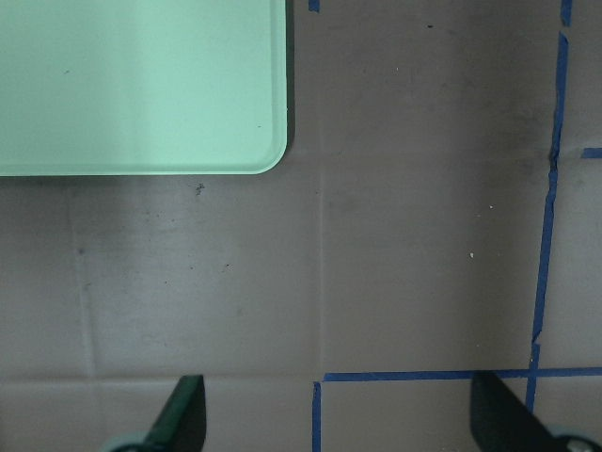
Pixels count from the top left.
### Let me know the depth of point (314, 301).
A. 46cm
B. 27cm
C. 77cm
D. 129cm
A.

### Let me know the depth of point (454, 120).
A. 20cm
B. 90cm
C. 10cm
D. 42cm
D.

### Let me know the depth of point (337, 405).
A. 29cm
B. 48cm
B.

### Let me know the depth of point (345, 396).
A. 48cm
B. 23cm
A.

### Let me know the depth of point (114, 75).
A. 20cm
B. 83cm
C. 41cm
C.

